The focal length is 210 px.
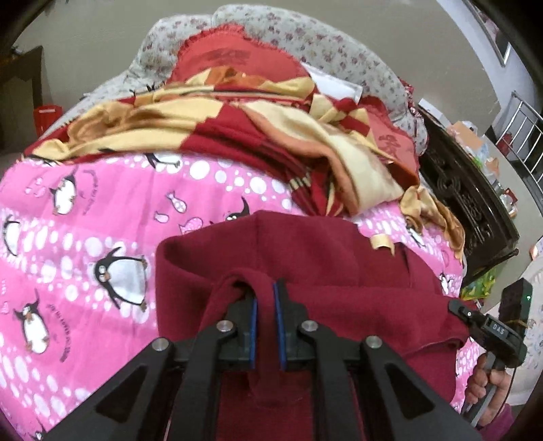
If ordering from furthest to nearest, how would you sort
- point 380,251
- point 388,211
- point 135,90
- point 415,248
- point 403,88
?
1. point 403,88
2. point 135,90
3. point 388,211
4. point 415,248
5. point 380,251

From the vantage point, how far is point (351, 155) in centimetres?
21.9

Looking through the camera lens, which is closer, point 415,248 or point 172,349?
point 172,349

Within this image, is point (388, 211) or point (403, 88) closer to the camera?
point (388, 211)

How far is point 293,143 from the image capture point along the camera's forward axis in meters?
0.225

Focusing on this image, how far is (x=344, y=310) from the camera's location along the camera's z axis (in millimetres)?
126

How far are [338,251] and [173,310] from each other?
0.439 ft

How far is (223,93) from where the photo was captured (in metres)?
0.283

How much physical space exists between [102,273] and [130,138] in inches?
5.30

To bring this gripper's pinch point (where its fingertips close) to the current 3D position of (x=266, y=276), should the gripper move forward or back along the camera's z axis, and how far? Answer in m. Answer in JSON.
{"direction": "back", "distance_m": 0.025}

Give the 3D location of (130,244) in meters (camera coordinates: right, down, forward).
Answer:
(-0.102, 0.010, 0.139)

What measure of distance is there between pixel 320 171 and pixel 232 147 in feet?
0.332

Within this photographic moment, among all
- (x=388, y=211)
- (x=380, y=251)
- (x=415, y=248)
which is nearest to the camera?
(x=380, y=251)

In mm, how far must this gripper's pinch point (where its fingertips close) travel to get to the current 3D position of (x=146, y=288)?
91

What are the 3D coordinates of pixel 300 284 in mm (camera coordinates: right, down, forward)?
(26, 36, 139)

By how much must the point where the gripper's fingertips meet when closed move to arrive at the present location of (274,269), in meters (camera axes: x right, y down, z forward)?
(0.008, -0.009, 0.014)

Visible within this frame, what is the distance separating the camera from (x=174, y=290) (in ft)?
0.361

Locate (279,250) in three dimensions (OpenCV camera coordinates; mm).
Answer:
(12, 13, 147)

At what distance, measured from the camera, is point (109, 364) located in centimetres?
10.5

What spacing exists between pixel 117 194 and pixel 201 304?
124 mm

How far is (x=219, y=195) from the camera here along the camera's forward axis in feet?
0.605

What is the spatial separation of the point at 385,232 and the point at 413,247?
0.070 metres

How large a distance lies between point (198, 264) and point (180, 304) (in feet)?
0.097

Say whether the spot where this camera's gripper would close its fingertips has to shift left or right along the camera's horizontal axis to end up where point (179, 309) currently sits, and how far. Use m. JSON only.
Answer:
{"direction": "left", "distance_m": 0.049}

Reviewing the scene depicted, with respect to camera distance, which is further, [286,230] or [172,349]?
[286,230]

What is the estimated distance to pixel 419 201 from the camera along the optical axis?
32.2 centimetres

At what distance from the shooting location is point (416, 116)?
687 millimetres
